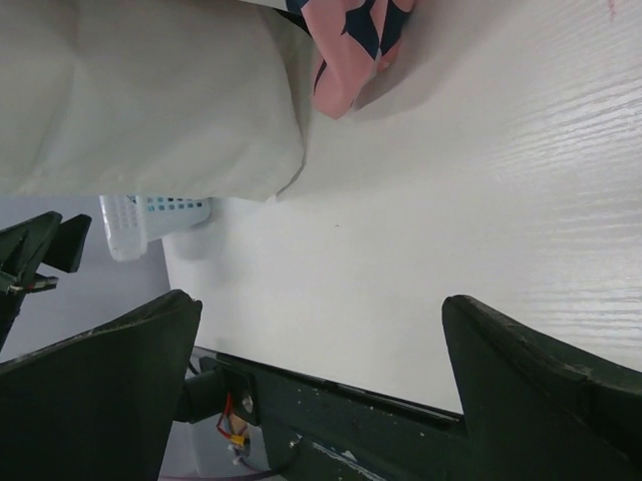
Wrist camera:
<question>Report the depth value at the white shorts located at column 85, row 100.
(a) 288.5cm
(b) 27.4cm
(c) 60.0cm
(d) 131.6cm</question>
<answer>(b)</answer>
<question>Compared with point column 47, row 100, is point column 292, row 211 closer to the camera?
(a) Yes
(b) No</question>
<answer>(b)</answer>
<question>I want to know how far the floral shorts located at column 356, row 40 is from the camera.
(a) 6.3cm
(b) 23.5cm
(c) 12.1cm</question>
<answer>(b)</answer>
<question>Work out which of point column 352, row 446 and point column 441, row 202 is closer to the camera.
(a) point column 441, row 202
(b) point column 352, row 446</question>
<answer>(a)</answer>
